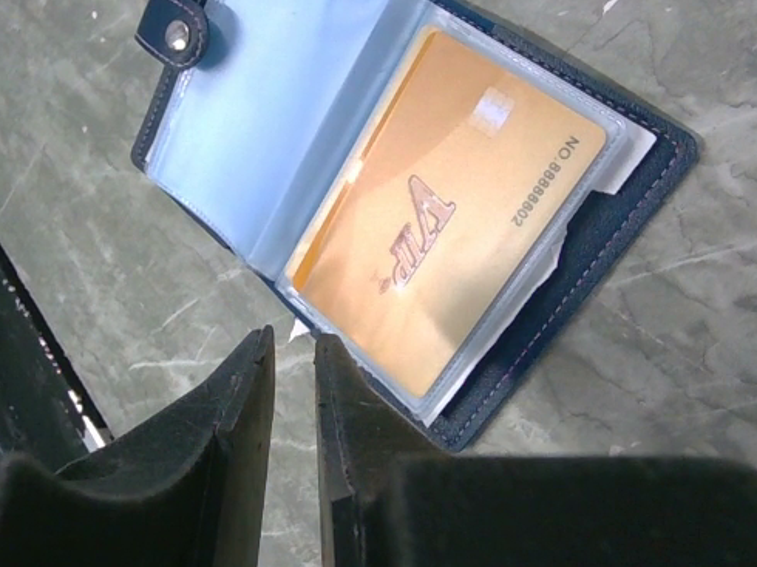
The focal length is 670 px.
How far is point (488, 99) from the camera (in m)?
0.169
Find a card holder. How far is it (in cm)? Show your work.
Location: (294, 34)
Opposite edges: (262, 278), (475, 10)
Size in pixels = √((475 - 262)² + (278 - 10)²) = 342 px
True size ≈ 10.1 cm
Depth = focal length · true size / size in pixels = 670 · 10.1 / 342 = 19.8 cm
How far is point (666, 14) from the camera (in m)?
0.155
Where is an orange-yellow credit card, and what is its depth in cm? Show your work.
Location: (467, 166)
Opposite edges: (353, 153), (515, 268)
Size in pixels = √((515 - 353)² + (268 - 153)²) = 199 px
True size ≈ 5.6 cm
Depth = focal length · true size / size in pixels = 670 · 5.6 / 199 = 18.9 cm
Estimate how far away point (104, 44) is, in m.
0.261
